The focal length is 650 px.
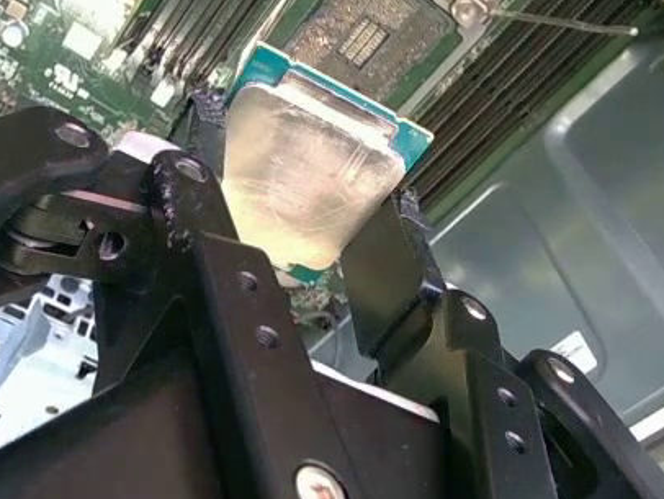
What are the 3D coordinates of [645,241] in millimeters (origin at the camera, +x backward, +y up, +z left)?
(-234, 3, -106)

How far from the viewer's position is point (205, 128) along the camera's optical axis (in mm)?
128

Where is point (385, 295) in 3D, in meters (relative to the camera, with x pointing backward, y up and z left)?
(-0.138, -0.009, -0.011)

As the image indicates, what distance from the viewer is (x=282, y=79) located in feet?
0.440

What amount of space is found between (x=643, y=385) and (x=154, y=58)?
20.9 cm

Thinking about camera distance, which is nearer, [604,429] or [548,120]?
[604,429]

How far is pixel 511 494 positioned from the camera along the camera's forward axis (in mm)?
79

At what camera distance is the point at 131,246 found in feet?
0.341

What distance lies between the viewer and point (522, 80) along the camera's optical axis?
28.2cm

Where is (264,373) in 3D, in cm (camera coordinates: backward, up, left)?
(-7.3, -1.4, 0.8)

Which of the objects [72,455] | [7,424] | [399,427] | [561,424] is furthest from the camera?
[7,424]

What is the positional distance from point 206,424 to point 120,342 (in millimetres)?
35

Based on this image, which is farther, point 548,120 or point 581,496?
point 548,120

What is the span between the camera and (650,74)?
27.3 centimetres

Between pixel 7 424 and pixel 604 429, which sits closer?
pixel 604 429

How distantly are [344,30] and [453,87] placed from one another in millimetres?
55

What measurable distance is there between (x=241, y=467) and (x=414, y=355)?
0.060 meters

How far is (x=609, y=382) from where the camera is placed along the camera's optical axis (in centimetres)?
21.8

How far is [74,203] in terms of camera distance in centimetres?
9.5

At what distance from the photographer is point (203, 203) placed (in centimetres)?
10.3

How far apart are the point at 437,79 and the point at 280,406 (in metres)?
0.233

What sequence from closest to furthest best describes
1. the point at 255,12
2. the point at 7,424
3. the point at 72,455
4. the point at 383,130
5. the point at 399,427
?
the point at 72,455, the point at 399,427, the point at 383,130, the point at 255,12, the point at 7,424

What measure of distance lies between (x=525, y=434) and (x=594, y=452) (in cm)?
1.9
